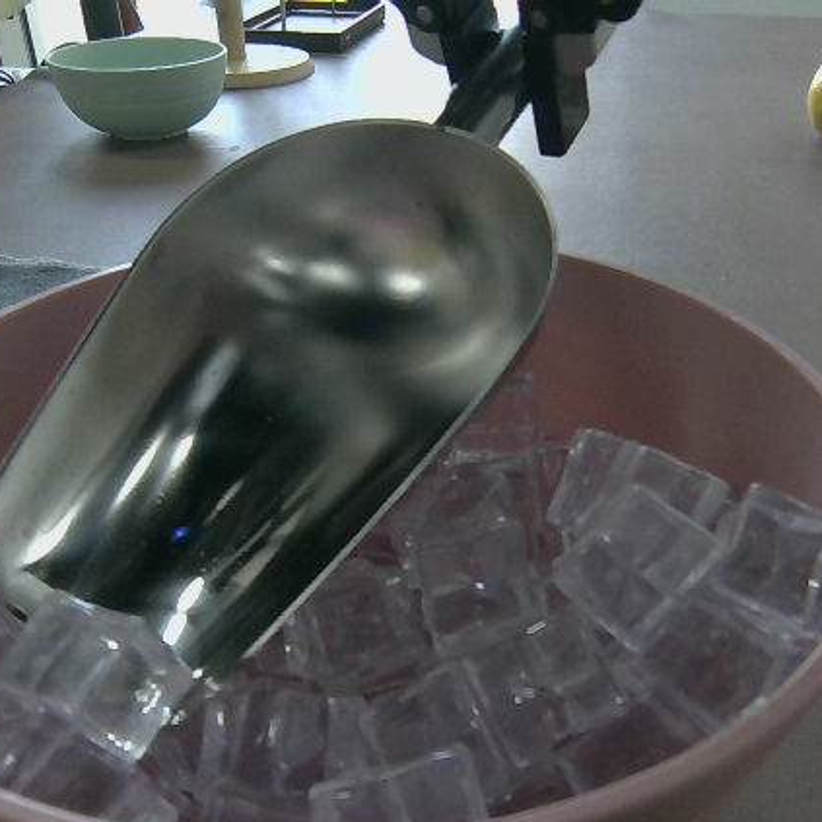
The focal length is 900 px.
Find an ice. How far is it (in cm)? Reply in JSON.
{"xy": [94, 661], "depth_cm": 16.6}
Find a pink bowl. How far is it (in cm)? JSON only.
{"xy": [630, 358], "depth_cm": 24.4}
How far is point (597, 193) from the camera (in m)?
0.583
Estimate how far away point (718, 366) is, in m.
0.224
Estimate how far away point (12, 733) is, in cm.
15.6
